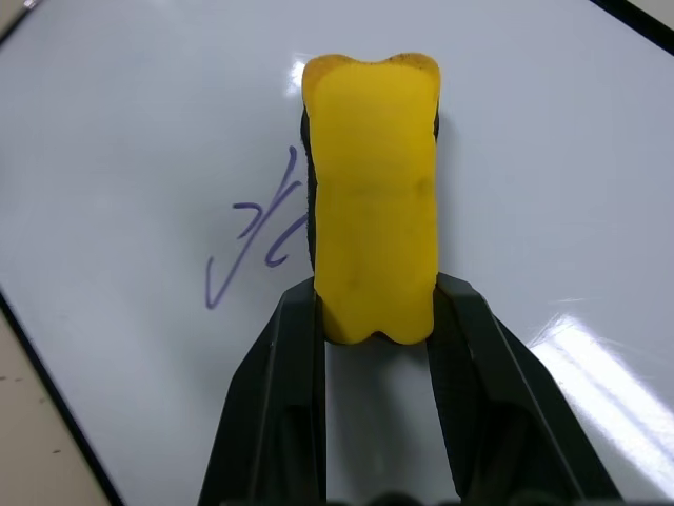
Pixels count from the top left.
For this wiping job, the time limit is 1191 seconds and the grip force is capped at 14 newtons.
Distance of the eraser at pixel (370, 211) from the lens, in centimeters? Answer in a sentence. That's 8.9cm.
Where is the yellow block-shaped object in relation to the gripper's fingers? It is between the tips of the two dark fingers.
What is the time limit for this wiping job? 1191 seconds
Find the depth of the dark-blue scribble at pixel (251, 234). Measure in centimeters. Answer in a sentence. I'd say 13.5cm.
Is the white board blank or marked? The white board is marked with some pen strokes.
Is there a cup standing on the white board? No, there is no cup.
